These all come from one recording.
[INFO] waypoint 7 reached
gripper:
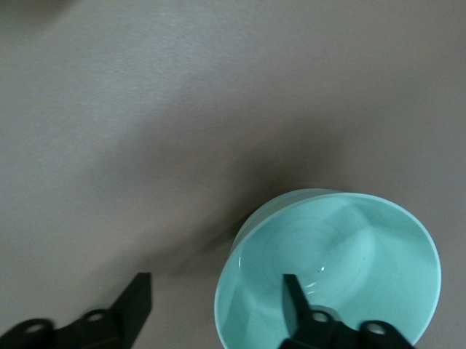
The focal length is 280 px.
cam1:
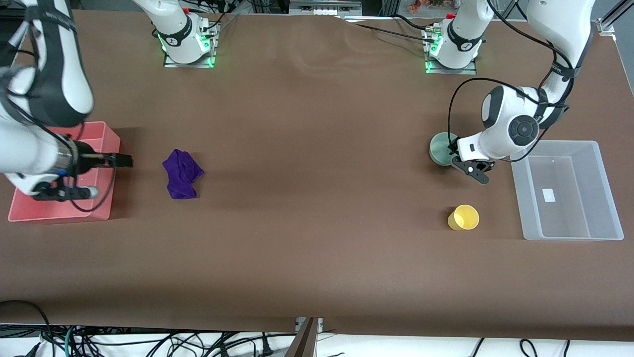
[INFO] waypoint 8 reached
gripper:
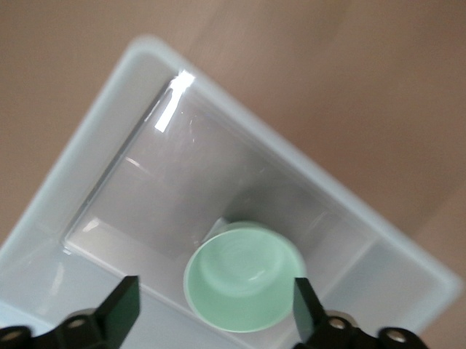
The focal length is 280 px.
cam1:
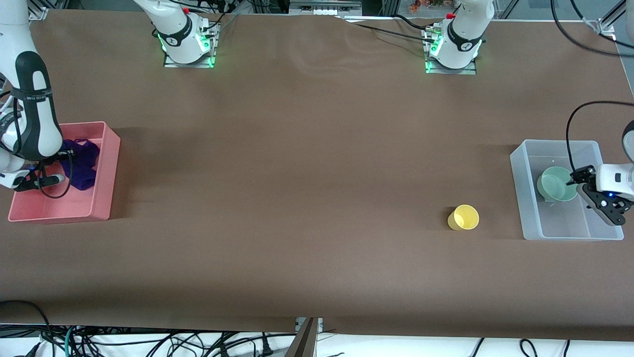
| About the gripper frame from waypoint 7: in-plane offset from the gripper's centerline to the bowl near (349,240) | Right by 0.086m, then up by 0.019m |
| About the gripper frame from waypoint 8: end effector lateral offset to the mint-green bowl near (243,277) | Right by 0.020m |
